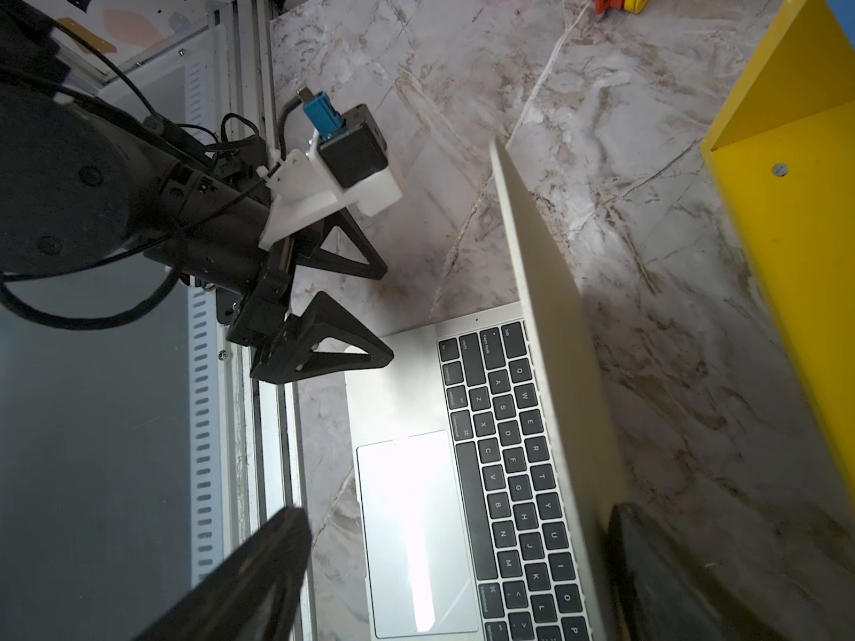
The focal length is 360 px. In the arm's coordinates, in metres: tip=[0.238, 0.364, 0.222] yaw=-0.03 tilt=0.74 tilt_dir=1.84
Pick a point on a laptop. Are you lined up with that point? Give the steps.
Laptop: at (492, 482)
Spot straight below the gripper: (526, 450)
Offset right in the image ≈ -0.027 m
Offset up in the image ≈ -0.023 m
Image right, in the arm's axes = (cos(yaw), sin(yaw)) = (cos(-0.03), sin(-0.03)) = (1.000, -0.030)
Image up, in the arm's axes = (-sin(yaw), cos(yaw)) = (0.030, 1.000)
Move = offset right × image right + offset up × image up = -0.027 × (1.000, -0.030) + (-0.023) × (0.030, 1.000) = (-0.028, -0.022) m
New position = tip + move = (0.238, 0.364) + (-0.028, -0.022) = (0.210, 0.342) m
Distance to move = √((-0.028)² + (-0.022)²) = 0.036 m
Lined up (within 0.02 m)? 0.036 ≥ 0.02, so no
